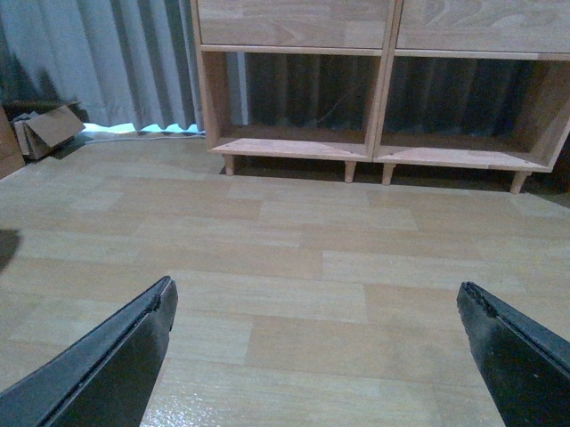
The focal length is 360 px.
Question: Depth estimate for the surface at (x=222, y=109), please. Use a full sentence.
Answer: The surface at (x=222, y=109) sits 1390 millimeters from the camera.

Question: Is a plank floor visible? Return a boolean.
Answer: True

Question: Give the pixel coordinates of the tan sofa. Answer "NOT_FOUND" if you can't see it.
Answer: NOT_FOUND

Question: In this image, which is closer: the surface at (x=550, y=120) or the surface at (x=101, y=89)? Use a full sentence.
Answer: Between the surface at (x=550, y=120) and the surface at (x=101, y=89), the one that comes first in depth is the surface at (x=550, y=120).

